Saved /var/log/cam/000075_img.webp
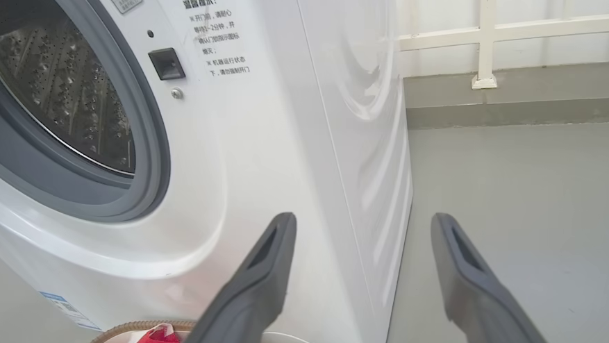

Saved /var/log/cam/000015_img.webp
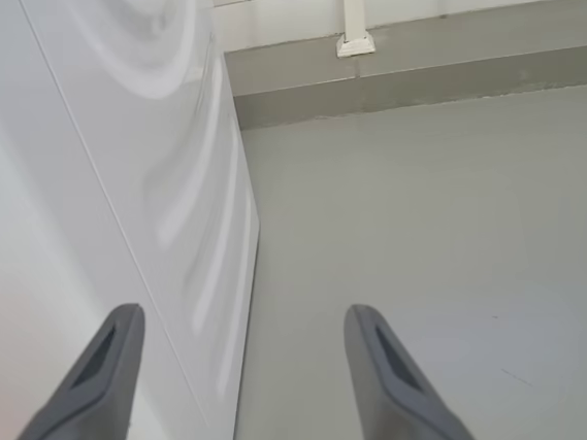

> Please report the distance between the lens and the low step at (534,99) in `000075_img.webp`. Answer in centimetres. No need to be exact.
78
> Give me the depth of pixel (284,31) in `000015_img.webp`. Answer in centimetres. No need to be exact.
97
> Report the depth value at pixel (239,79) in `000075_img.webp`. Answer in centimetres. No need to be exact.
22
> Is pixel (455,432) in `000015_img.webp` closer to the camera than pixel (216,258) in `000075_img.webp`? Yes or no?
yes
